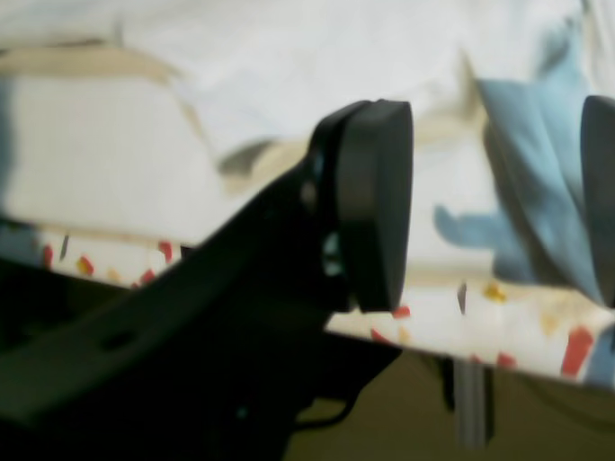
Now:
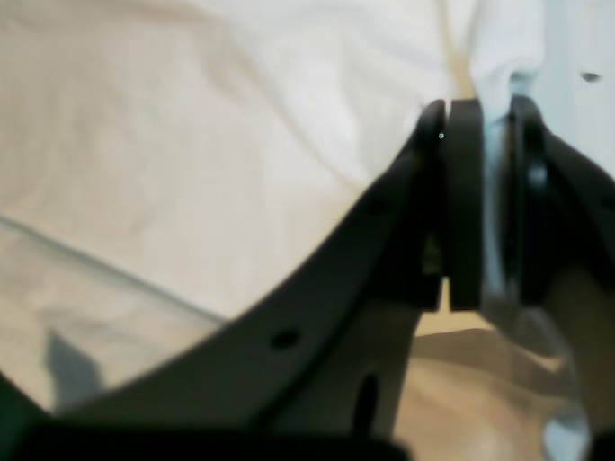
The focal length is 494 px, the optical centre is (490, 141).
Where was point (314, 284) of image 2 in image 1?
on the gripper
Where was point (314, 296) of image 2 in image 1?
on the gripper
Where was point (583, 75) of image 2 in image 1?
out of view
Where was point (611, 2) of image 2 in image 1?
out of view
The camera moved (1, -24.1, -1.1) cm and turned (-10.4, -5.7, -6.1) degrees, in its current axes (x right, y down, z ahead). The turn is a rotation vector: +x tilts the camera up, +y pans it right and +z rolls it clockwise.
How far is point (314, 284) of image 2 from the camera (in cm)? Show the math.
In image 1: it moves with the camera, so can't triangulate
Depth ≈ 6.5 cm
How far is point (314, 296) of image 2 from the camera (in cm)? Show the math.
In image 1: it moves with the camera, so can't triangulate
Depth ≈ 6.3 cm
